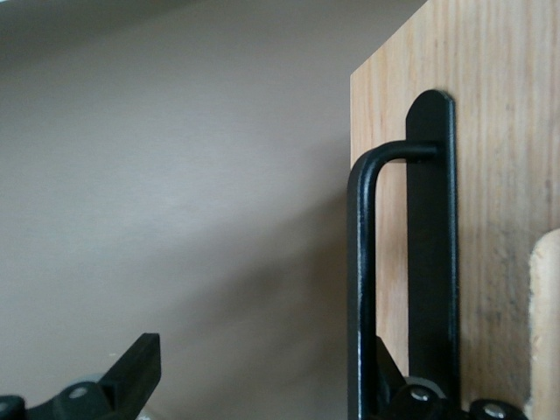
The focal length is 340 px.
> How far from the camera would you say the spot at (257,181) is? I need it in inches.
about 15 in
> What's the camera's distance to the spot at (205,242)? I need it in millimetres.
about 365 mm
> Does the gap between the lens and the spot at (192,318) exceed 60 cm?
no
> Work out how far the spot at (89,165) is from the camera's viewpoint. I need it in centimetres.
about 34 cm
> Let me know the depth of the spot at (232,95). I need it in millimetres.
about 368 mm
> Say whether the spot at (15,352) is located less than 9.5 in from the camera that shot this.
no
